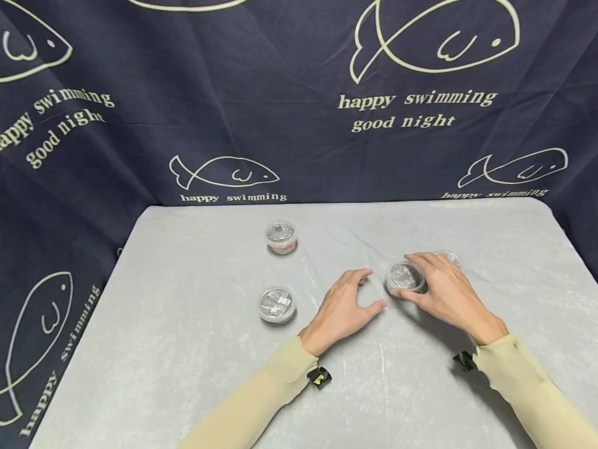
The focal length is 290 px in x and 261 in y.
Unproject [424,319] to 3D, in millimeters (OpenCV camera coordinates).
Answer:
(235, 198, 533)

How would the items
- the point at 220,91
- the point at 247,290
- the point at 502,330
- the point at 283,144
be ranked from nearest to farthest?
the point at 502,330 < the point at 220,91 < the point at 283,144 < the point at 247,290

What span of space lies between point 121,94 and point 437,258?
1.997 feet

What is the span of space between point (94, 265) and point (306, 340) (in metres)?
0.464

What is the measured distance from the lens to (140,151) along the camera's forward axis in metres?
0.612

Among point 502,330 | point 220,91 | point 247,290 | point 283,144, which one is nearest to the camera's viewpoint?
point 502,330

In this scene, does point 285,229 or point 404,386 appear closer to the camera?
point 404,386

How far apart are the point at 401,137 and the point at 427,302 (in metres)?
0.327

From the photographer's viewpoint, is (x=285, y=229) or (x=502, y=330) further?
(x=285, y=229)

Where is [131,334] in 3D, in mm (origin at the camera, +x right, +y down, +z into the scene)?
(-312, 229, 573)

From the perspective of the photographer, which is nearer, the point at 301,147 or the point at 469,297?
the point at 469,297

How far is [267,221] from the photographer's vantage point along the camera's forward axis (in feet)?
2.378

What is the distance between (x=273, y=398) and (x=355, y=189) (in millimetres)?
476

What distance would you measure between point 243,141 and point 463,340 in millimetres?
571

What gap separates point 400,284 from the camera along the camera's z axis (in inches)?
20.33

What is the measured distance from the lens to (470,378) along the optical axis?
46.6 centimetres

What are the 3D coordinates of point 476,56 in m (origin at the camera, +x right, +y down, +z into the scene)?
(0.258, -0.271, 0.407)

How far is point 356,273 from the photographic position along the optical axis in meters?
0.516

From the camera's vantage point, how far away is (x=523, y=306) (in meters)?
0.526

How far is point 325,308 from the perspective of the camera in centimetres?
47.3

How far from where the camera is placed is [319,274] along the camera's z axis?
61.1cm

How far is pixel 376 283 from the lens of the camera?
58.2 centimetres

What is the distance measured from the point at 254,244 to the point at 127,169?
326mm
